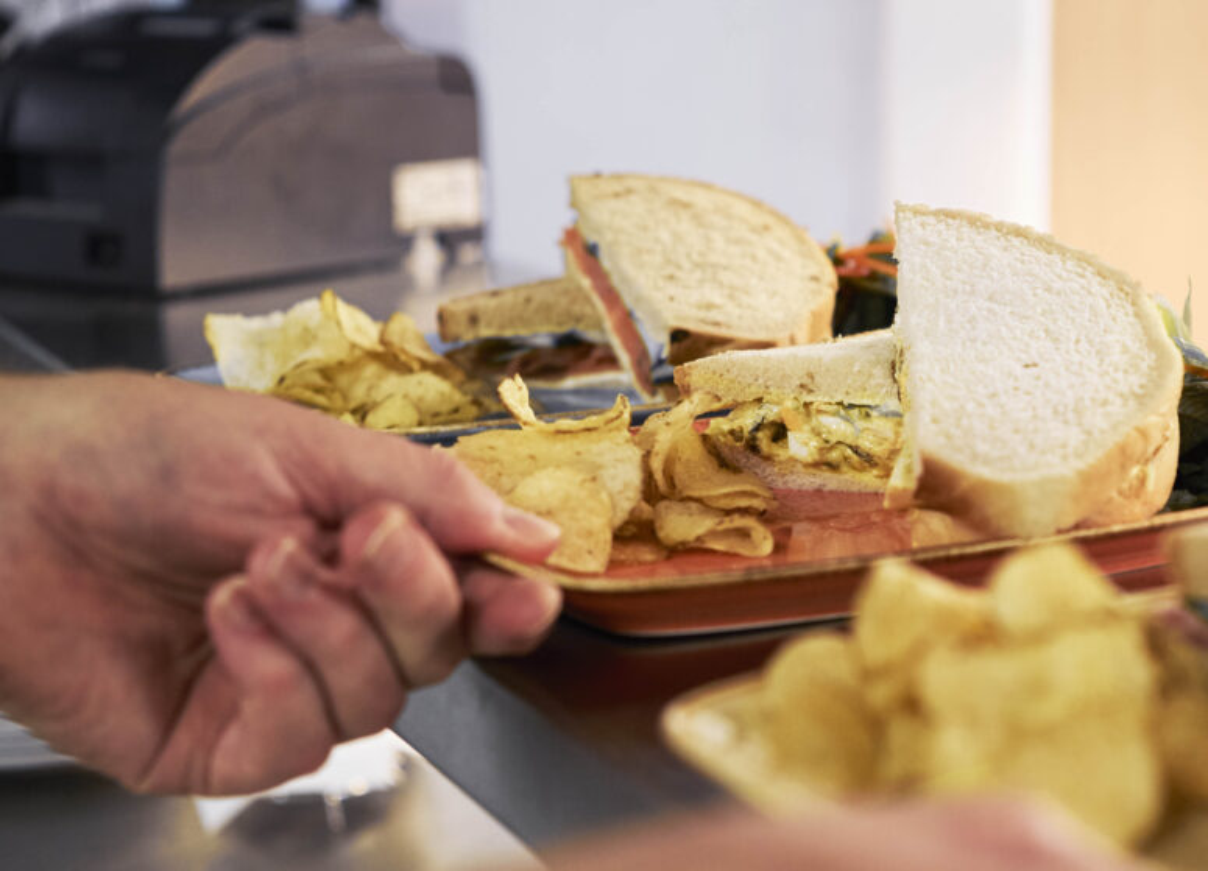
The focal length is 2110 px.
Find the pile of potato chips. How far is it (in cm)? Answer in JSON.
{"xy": [619, 483], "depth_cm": 60.4}
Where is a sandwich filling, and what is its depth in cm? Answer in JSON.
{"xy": [815, 435], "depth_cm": 66.2}
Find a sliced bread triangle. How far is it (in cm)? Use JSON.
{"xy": [705, 259], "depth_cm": 92.4}
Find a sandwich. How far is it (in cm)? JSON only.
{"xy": [970, 388], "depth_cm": 60.8}
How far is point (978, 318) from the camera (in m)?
0.64
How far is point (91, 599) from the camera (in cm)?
59.1
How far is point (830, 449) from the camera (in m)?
0.66
